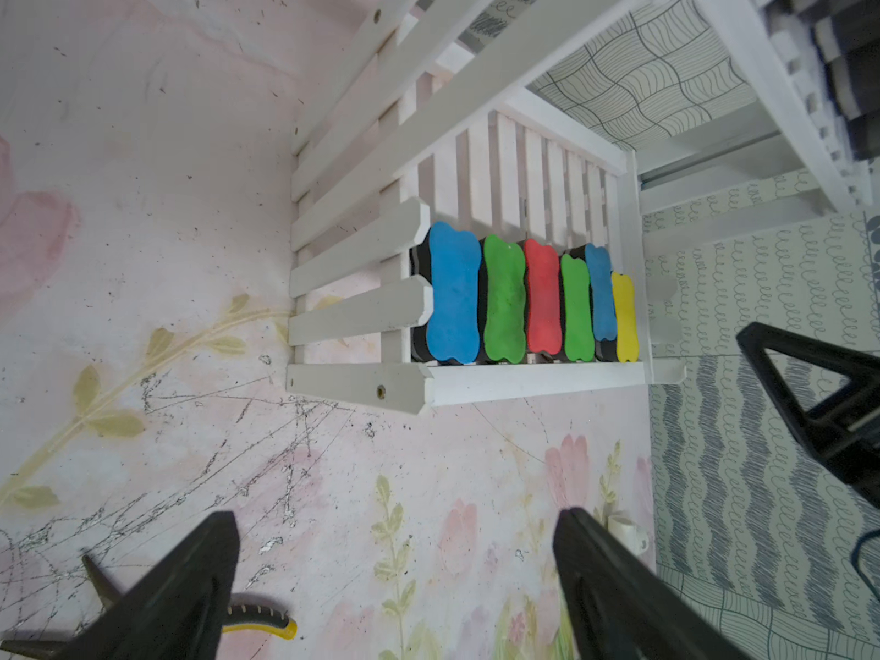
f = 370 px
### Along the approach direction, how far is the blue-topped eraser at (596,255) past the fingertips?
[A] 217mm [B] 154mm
A

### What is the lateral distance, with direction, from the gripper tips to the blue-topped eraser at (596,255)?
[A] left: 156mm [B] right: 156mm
B

